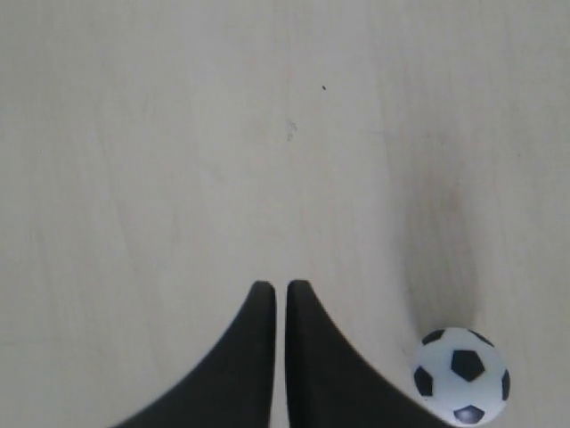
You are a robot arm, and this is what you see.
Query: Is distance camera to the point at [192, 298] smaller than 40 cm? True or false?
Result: true
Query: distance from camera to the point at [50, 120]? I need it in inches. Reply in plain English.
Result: The point at [50, 120] is at a depth of 8.4 in.
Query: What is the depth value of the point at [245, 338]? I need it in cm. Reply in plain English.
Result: The estimated depth of the point at [245, 338] from the camera is 8.6 cm.
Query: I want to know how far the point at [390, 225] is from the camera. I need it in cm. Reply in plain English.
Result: The camera is separated from the point at [390, 225] by 18.9 cm.
